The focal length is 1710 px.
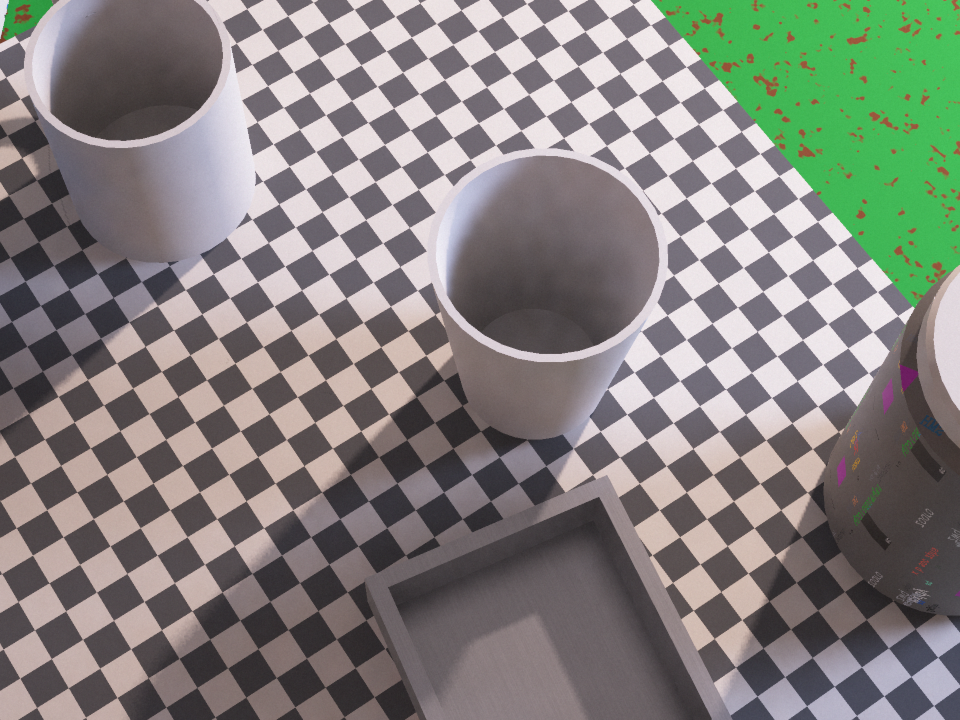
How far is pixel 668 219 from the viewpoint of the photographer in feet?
2.322

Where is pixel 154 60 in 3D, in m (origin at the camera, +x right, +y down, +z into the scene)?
(-0.132, -0.121, 0.690)

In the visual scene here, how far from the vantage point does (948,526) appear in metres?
0.561

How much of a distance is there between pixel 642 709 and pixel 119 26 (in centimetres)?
32.9

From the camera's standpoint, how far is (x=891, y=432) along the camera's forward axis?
0.559 m

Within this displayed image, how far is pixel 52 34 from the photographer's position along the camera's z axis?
64.1 centimetres

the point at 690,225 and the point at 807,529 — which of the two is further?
the point at 690,225

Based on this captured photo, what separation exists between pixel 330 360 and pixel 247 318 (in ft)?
0.126

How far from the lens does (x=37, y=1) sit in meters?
0.747

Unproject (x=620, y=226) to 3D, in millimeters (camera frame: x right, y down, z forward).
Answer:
(51, -48, 614)

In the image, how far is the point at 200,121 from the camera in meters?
0.620

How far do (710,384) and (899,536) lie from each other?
0.114 m

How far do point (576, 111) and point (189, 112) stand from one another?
0.164 m

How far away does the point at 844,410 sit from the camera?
26.55 inches

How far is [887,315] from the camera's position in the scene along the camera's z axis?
692mm

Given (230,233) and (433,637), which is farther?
(230,233)

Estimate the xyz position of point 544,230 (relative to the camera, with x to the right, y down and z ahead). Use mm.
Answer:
(24, -49, 639)

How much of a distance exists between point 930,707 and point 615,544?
0.130 meters

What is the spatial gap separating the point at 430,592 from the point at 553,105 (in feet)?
0.727

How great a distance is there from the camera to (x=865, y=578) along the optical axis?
2.095ft
